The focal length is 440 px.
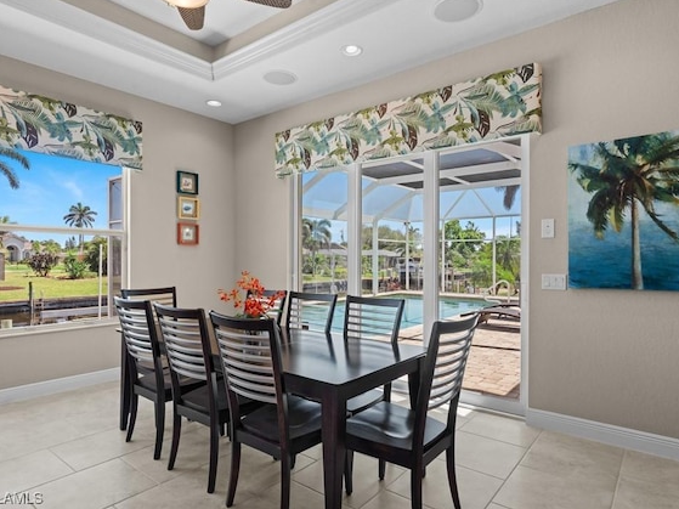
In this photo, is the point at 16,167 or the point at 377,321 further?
the point at 16,167

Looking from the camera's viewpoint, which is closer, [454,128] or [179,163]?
[454,128]

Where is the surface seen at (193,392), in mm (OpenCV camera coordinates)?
(-853, 811, 2568)

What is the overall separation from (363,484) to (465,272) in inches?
75.7

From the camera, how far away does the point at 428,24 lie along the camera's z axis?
309 cm

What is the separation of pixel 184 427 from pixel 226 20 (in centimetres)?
316

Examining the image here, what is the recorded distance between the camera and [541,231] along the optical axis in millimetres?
3110

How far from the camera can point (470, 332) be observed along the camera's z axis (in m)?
2.00

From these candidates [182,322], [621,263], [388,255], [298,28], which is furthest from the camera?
[388,255]

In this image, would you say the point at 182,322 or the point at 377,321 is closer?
the point at 182,322

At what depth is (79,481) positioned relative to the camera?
239cm

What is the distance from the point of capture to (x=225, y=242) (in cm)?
530

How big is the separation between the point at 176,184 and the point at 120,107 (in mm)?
902

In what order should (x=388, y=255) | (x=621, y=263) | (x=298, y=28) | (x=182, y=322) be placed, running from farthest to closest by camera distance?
(x=388, y=255) > (x=298, y=28) > (x=621, y=263) > (x=182, y=322)

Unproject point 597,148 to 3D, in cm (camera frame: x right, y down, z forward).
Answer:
(170, -70, 285)

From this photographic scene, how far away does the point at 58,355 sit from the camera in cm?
397

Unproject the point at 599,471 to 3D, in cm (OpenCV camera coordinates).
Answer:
(148, 124, 245)

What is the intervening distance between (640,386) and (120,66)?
4.62m

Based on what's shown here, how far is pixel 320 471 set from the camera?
2.50 metres

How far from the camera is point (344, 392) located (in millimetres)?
1835

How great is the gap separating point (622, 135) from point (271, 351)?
2.59m

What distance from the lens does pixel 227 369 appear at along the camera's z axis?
2083mm

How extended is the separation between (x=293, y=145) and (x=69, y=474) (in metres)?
3.40
